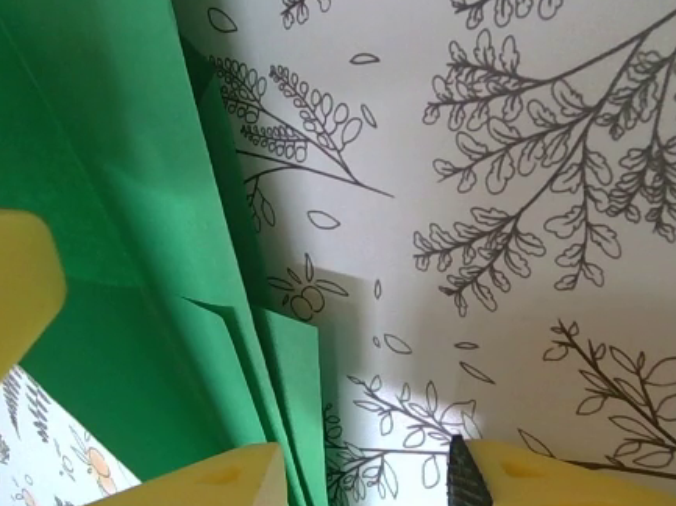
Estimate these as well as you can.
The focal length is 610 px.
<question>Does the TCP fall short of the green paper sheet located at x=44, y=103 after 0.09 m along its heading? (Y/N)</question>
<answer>N</answer>
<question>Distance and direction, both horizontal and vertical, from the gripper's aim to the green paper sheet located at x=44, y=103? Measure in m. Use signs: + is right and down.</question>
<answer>(-0.068, -0.043)</answer>
